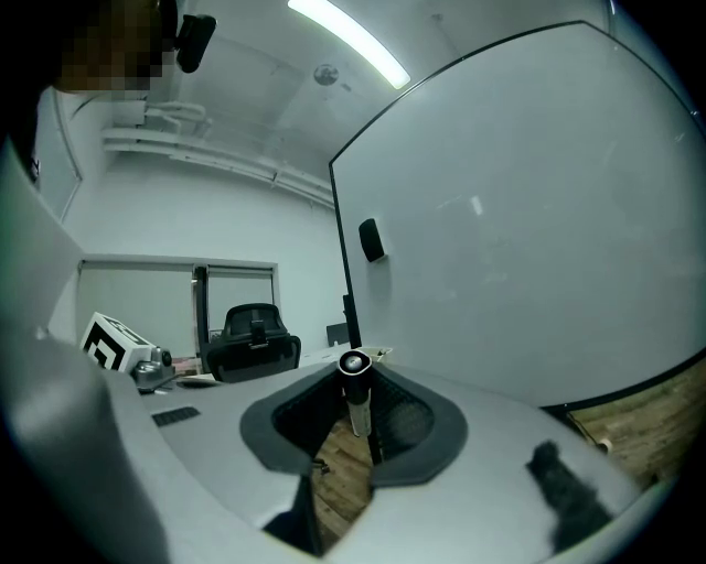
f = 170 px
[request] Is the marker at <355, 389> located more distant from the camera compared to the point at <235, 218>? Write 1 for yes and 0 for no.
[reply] 0
